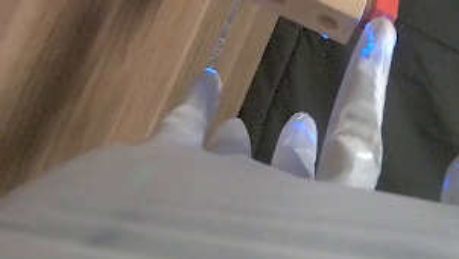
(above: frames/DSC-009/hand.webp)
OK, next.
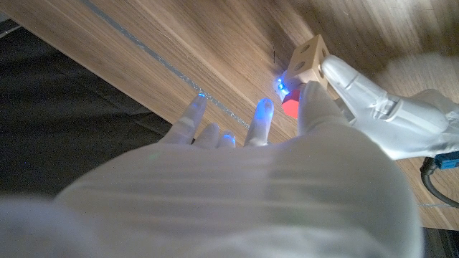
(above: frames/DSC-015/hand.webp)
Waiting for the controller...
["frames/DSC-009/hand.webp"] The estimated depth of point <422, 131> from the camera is 607mm.
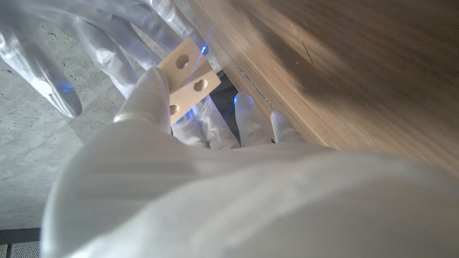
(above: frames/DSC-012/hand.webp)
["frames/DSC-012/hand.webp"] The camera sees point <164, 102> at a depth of 93mm.
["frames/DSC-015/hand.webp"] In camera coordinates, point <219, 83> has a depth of 375mm.
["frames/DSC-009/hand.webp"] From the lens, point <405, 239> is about 59mm away.
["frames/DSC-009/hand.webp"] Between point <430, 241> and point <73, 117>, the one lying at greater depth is point <73, 117>.
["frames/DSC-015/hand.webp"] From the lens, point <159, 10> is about 285mm away.
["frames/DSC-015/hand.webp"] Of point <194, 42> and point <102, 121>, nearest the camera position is point <194, 42>.
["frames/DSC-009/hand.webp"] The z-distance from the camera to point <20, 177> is 217mm.
